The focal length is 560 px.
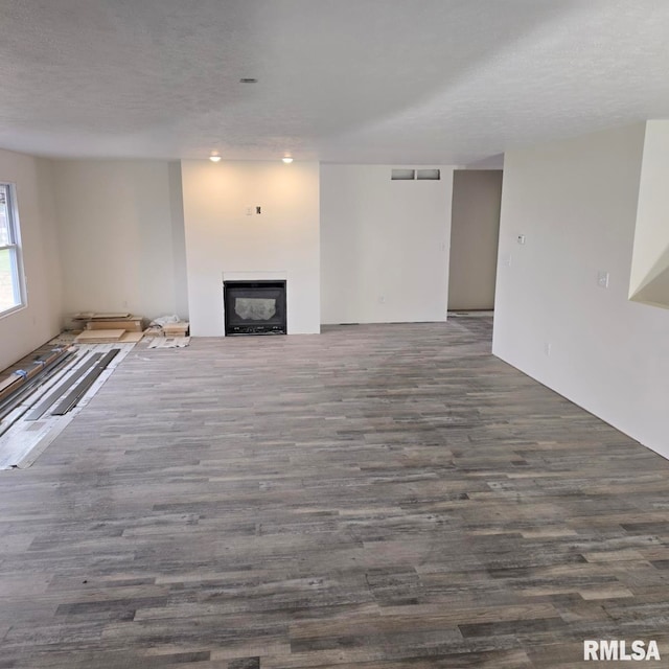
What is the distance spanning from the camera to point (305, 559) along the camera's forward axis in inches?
108

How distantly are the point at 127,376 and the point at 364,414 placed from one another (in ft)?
8.69

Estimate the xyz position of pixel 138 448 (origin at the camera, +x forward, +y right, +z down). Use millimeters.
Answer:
(4043, -1414, 826)

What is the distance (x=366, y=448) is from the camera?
159 inches

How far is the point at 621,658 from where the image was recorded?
85.0 inches

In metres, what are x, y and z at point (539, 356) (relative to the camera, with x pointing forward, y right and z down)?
(5.67, 2.08, 0.23)

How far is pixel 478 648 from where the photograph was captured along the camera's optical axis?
2193mm

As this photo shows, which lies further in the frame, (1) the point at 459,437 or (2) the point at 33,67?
(1) the point at 459,437

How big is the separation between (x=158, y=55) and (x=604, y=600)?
3054 millimetres

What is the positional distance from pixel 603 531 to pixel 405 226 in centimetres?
603

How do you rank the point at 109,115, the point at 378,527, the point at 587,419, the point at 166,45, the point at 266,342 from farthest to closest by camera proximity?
the point at 266,342 > the point at 587,419 > the point at 109,115 > the point at 378,527 > the point at 166,45

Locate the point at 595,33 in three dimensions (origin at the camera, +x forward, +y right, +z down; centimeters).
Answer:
(205, 95, -110)

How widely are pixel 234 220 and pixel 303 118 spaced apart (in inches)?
143

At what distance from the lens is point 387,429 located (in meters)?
4.41

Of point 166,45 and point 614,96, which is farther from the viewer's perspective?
point 614,96

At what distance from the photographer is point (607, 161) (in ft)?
14.7

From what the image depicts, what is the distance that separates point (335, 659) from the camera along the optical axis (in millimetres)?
2137

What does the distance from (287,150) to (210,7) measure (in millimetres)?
4233

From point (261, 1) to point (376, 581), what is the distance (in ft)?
7.80

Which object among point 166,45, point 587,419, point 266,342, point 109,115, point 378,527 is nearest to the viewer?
point 166,45

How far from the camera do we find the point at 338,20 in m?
1.95

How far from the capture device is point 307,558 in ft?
9.04

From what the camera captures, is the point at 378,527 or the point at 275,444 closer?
the point at 378,527
